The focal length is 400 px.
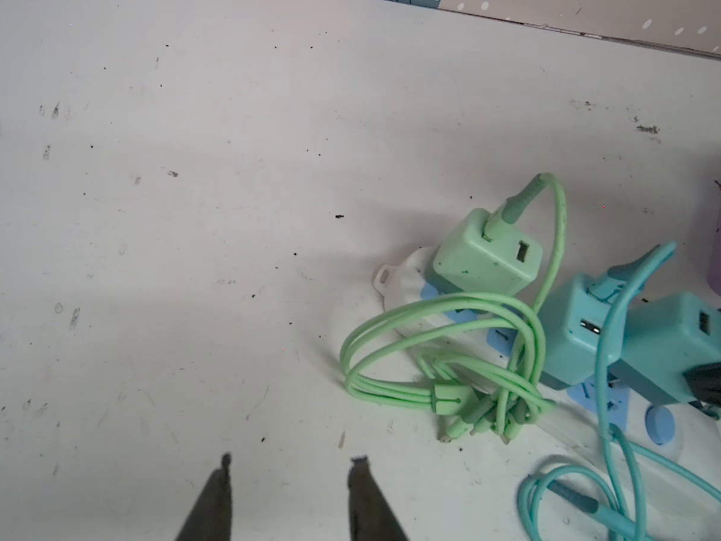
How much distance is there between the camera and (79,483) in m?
0.169

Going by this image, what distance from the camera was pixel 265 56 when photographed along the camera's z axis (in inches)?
13.47

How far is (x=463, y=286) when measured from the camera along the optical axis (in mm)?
235

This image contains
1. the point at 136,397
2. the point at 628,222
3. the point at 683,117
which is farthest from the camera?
the point at 683,117

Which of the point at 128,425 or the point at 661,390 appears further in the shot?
the point at 661,390

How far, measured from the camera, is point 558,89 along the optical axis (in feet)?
1.469

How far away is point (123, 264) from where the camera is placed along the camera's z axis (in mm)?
220

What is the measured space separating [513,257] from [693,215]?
28.5cm

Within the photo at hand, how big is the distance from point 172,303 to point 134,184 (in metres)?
0.087

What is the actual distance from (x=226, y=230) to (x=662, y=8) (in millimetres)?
614

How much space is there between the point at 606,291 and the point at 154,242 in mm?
243

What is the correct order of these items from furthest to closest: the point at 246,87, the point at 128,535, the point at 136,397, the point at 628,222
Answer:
1. the point at 628,222
2. the point at 246,87
3. the point at 136,397
4. the point at 128,535

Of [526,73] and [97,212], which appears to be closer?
[97,212]

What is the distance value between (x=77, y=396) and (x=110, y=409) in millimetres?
18

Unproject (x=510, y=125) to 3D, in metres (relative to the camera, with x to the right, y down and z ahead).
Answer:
(0.132, -0.125, 0.396)

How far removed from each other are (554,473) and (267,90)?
31.3 cm

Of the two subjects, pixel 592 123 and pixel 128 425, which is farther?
pixel 592 123

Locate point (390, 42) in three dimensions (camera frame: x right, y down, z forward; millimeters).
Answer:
(27, -213, 405)

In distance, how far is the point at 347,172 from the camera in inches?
12.13

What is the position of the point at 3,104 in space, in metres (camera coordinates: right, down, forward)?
(-0.251, -0.109, 0.239)

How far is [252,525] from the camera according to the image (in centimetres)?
18.8

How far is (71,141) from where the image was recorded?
24.4 centimetres

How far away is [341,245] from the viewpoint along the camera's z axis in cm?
27.6
